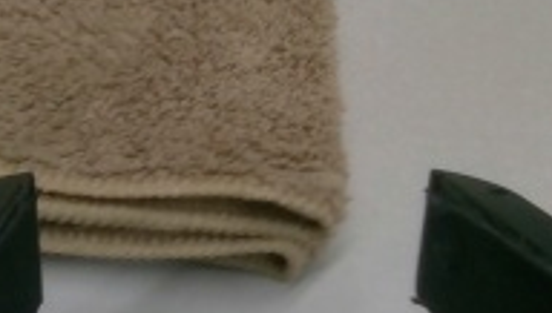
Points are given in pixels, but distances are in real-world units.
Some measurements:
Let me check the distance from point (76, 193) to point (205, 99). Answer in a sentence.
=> The distance from point (76, 193) to point (205, 99) is 46 mm.
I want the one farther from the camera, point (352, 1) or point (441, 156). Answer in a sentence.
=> Of point (352, 1) and point (441, 156), the one with the larger depth is point (352, 1).
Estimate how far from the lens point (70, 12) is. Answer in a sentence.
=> Point (70, 12) sits 172 mm from the camera.
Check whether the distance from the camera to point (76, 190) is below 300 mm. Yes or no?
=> yes
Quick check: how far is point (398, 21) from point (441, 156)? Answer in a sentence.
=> The distance from point (398, 21) to point (441, 156) is 61 mm.
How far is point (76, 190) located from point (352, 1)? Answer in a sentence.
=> Point (76, 190) and point (352, 1) are 137 mm apart.
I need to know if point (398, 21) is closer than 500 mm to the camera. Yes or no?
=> yes
